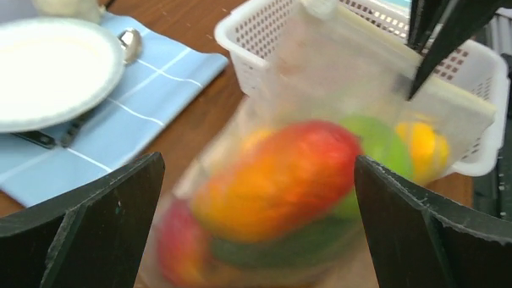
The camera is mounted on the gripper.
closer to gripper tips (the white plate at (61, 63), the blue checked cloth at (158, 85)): The blue checked cloth
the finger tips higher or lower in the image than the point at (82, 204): Higher
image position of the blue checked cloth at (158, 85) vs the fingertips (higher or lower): Higher
